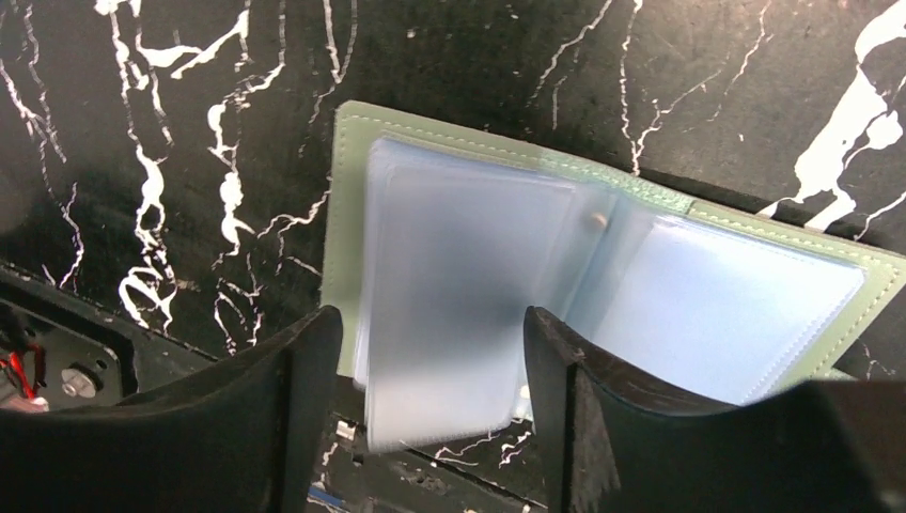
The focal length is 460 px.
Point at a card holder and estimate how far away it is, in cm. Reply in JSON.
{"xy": [495, 237], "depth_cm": 14.2}
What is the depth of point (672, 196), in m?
0.127
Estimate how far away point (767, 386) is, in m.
0.147
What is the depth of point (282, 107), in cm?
14.6
